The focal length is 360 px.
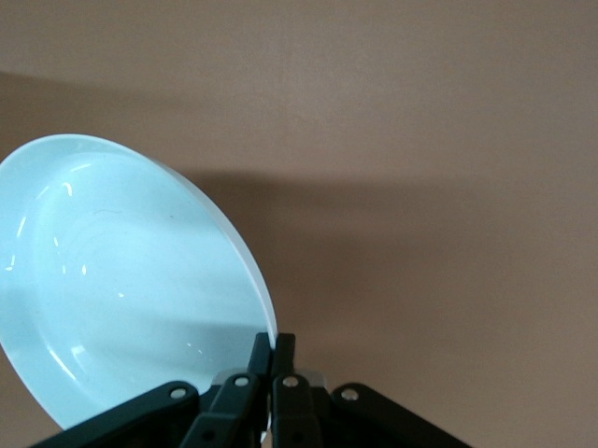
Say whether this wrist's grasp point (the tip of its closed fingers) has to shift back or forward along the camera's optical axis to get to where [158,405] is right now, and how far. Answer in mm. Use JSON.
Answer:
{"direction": "back", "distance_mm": 61}

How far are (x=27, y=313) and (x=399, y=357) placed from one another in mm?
352

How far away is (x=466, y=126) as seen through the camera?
342 millimetres

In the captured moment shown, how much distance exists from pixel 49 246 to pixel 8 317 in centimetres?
4.2

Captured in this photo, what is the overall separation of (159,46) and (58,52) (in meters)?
0.096

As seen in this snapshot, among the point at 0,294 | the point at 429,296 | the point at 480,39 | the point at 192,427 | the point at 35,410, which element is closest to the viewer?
the point at 192,427

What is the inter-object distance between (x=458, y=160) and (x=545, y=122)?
8.6 cm

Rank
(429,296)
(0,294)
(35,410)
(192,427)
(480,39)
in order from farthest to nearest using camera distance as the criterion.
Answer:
1. (35,410)
2. (429,296)
3. (480,39)
4. (0,294)
5. (192,427)

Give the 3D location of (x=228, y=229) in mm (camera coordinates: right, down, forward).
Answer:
(-29, 1, 146)

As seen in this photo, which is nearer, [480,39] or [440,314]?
[480,39]

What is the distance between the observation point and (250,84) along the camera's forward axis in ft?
1.105

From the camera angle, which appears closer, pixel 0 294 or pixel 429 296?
pixel 0 294

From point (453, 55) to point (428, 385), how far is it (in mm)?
351

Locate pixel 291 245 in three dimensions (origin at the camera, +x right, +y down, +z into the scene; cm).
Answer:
(-1.0, 2.1, 37.6)

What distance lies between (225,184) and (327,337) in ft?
0.658

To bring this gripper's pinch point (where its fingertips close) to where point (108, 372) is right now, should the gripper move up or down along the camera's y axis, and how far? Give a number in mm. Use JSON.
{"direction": "down", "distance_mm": 20}

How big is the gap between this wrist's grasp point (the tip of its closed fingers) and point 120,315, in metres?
0.087

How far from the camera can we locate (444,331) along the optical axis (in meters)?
0.397

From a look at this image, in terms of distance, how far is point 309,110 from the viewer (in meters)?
0.342

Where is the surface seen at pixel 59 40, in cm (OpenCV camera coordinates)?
(-22.4, -17.1, 33.1)

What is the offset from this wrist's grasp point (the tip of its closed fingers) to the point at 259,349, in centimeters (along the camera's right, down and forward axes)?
(-0.6, -1.1, -2.1)

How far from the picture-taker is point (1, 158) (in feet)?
1.180

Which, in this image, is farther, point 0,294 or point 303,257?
point 303,257

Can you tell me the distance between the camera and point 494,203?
0.360 metres

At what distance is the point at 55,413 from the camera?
0.182m

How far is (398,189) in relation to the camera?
35.9cm

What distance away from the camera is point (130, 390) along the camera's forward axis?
193mm
